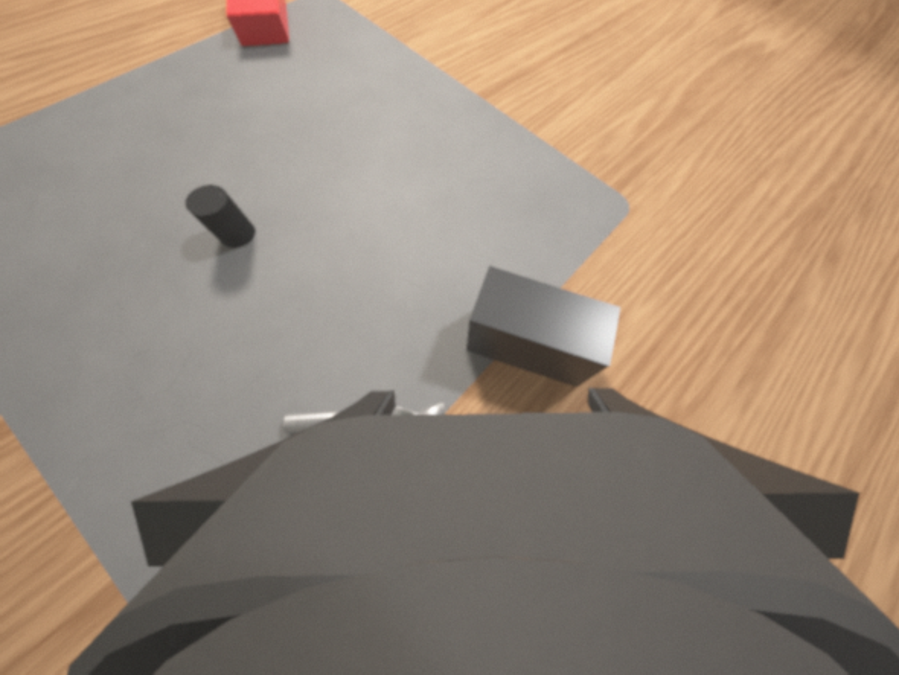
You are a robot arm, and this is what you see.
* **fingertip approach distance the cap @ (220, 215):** 8 centimeters
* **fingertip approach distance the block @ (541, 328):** 4 centimeters
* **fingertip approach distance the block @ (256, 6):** 20 centimeters
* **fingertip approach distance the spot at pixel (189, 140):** 15 centimeters
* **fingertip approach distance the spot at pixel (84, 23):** 20 centimeters
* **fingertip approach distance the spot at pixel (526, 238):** 13 centimeters
